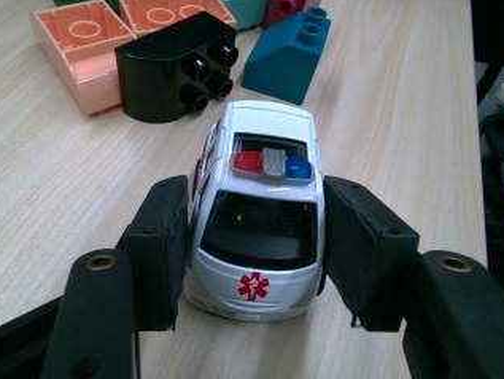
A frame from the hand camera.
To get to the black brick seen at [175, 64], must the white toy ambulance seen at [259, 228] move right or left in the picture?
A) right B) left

B

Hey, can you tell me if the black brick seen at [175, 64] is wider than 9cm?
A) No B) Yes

A

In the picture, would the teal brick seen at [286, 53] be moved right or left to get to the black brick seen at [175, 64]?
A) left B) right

A

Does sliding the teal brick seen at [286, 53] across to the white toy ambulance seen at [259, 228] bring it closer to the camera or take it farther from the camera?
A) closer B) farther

A

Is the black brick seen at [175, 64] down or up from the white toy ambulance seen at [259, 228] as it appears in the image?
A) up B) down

A

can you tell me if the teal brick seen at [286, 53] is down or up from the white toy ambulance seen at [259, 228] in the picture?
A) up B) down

A

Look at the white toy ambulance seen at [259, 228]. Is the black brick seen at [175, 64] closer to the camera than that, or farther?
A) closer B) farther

B

